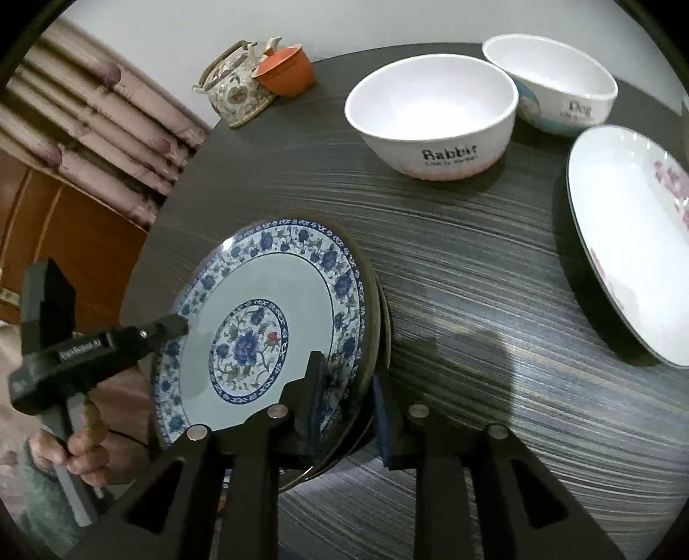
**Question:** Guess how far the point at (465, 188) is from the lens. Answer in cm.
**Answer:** The point at (465, 188) sits about 15.9 cm away.

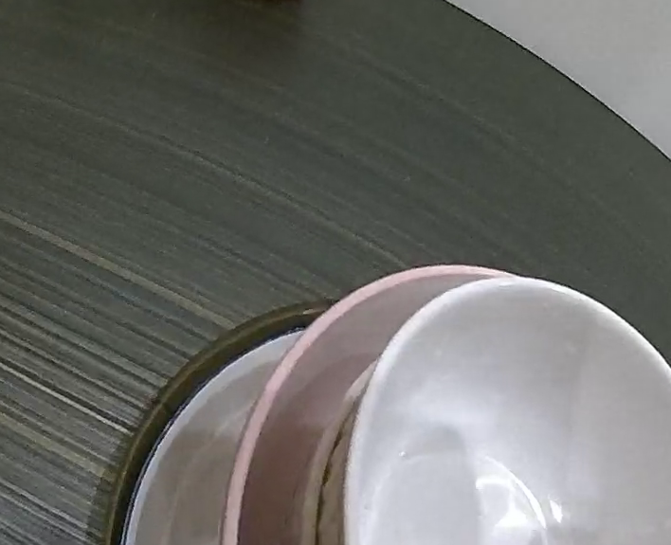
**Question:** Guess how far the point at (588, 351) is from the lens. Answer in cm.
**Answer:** The point at (588, 351) sits about 14.2 cm away.

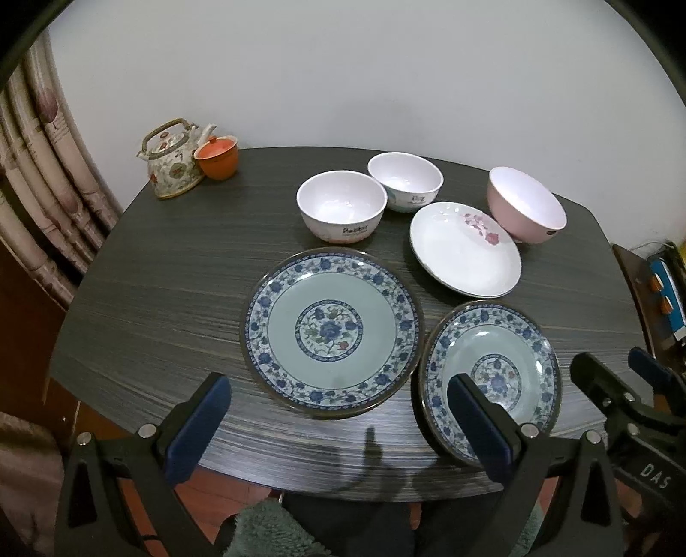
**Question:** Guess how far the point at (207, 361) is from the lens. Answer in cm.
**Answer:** The point at (207, 361) sits about 27.7 cm away.

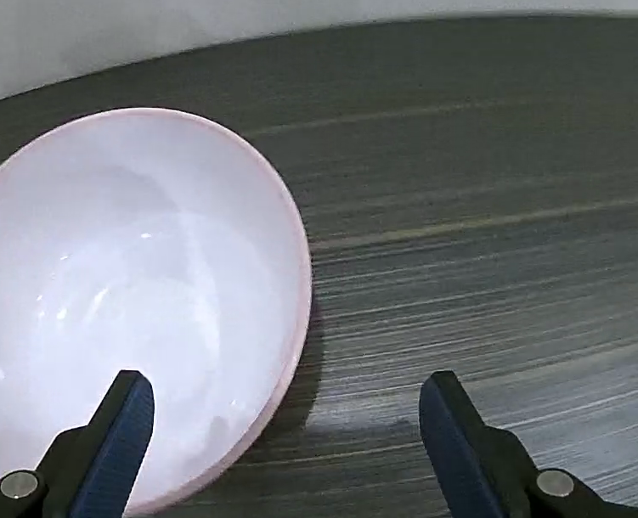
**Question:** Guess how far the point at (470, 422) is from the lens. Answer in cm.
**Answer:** The point at (470, 422) sits about 9.8 cm away.

